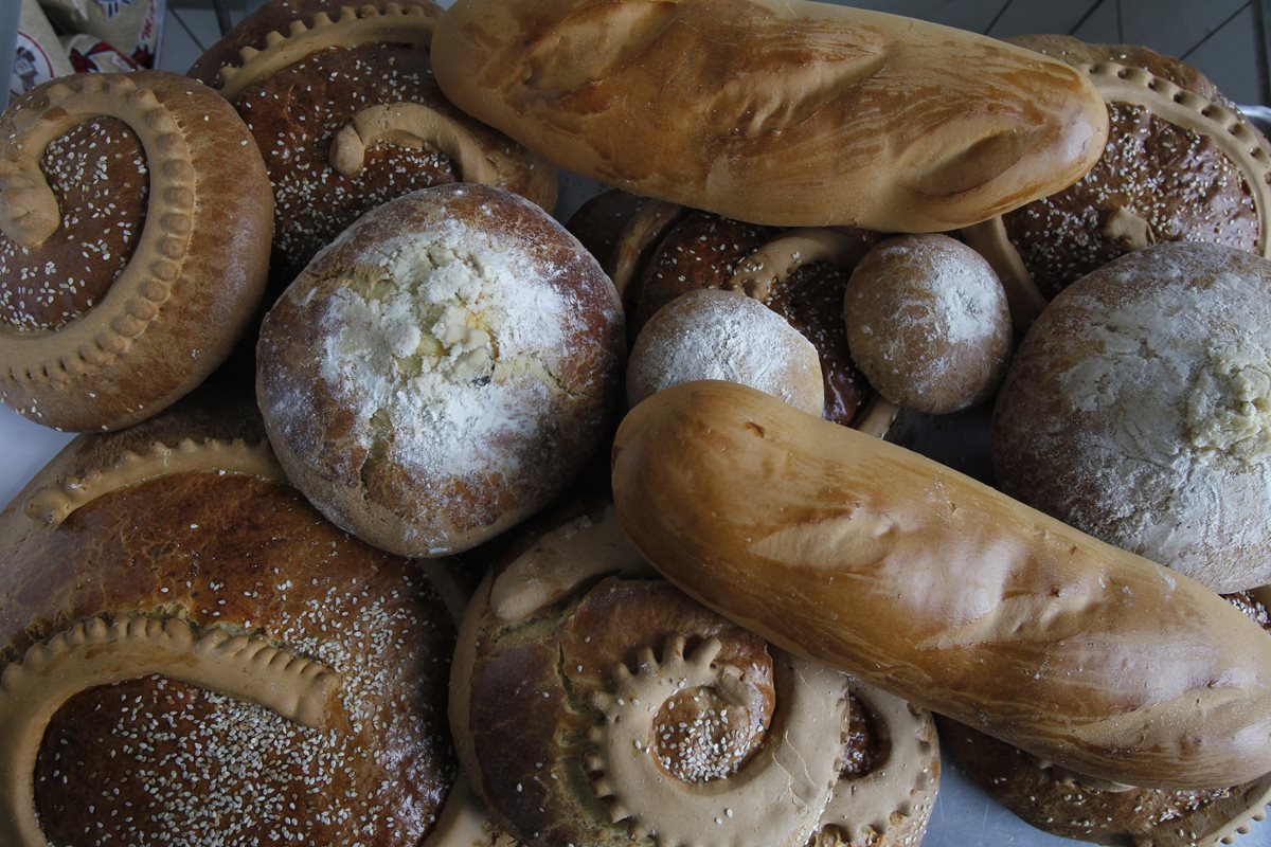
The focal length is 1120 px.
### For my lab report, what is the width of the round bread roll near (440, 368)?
18.0 cm.

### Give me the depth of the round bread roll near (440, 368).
53.4 cm.

